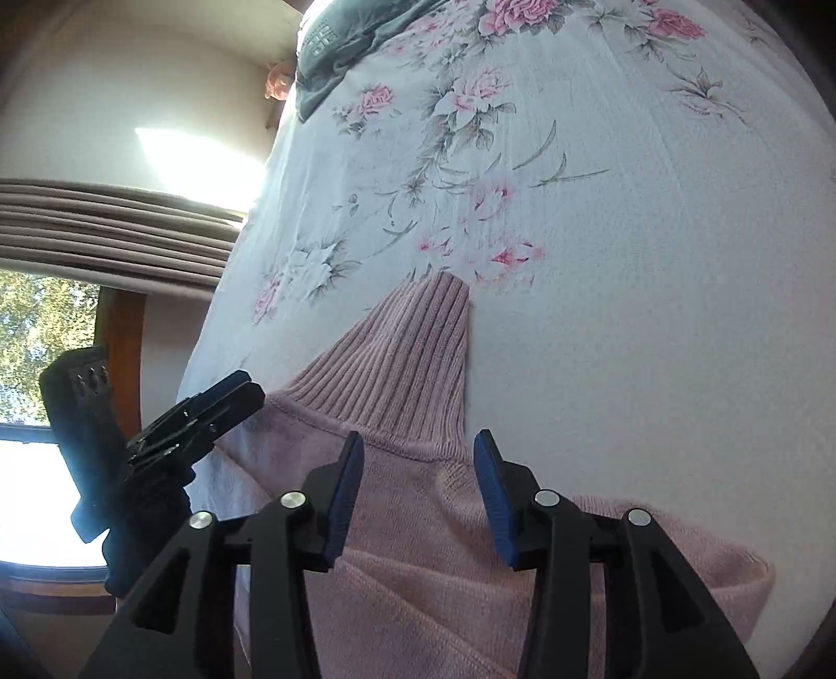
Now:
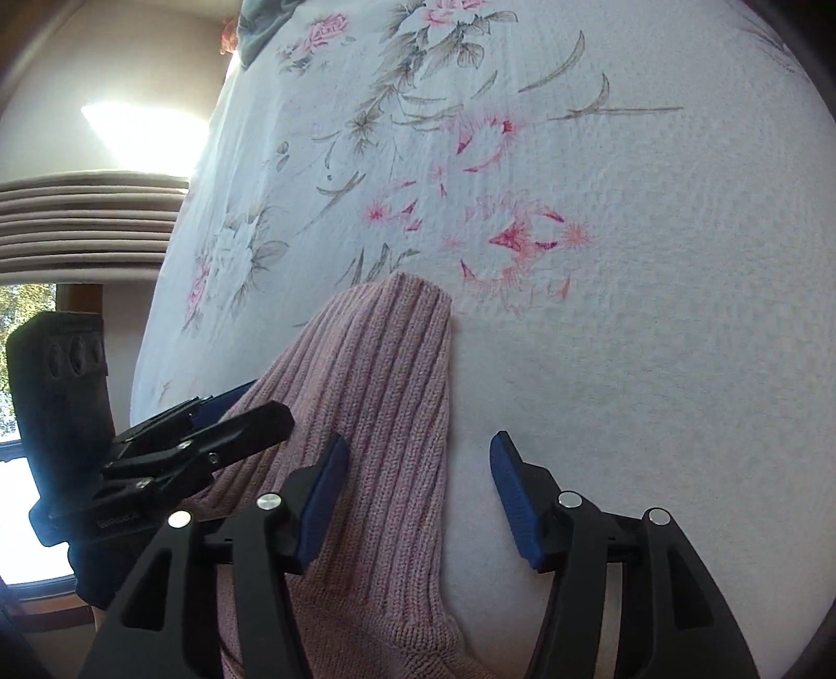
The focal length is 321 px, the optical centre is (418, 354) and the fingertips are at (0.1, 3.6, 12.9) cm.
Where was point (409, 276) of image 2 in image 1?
[446, 273]
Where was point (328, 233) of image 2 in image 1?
[393, 257]
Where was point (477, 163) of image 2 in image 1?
[486, 215]
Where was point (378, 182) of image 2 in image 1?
[425, 226]
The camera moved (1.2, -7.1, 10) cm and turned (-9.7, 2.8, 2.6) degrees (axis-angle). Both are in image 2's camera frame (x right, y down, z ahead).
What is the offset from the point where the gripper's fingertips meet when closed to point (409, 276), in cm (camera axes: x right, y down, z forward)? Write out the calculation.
Same point in image 1: (446, 273)
Lens distortion: small
Without the rotation = (446, 273) rotated by (9.7, -2.8, -2.6) degrees = (426, 211)
Parallax in y = 211 − 276 = -65 px
Pixels from centre = 211 − 354 = -143 px
Depth = (focal length × move down − pixels from centre × move ahead) ÷ parallax = (321 × (-7.1) − (-143) × 10) ÷ (-65) = (-2279.1 − (-1430)) ÷ (-65) = -849.1 ÷ (-65) = 13.1 cm
Right of the camera = (x − centre x) × depth ÷ focal length = (409 − 418) × 13.1 ÷ 321 = -0.4 cm
Down from the camera = (y − centre y) × depth ÷ focal length = (276 − 354) × 13.1 ÷ 321 = -3.2 cm
Offset = (right, down, depth) − fingertips = (-0.4, -3.2, 13.1) − (0.1, 3.6, 12.9) = (-0.5, -6.8, 0.2) cm
Between the fingers? no
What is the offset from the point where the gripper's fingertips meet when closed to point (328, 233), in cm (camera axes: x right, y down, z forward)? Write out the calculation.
Same point in image 1: (393, 257)
Lens distortion: too large to triangulate
Estimated depth ≈ 20.9 cm
Right of the camera ≈ -6.3 cm
Down from the camera ≈ -8.6 cm
Offset = (right, down, depth) − fingertips = (-6.3, -8.6, 20.9) − (0.1, 3.6, 12.9) = (-6.4, -12.2, 8.0) cm
Between the fingers? no
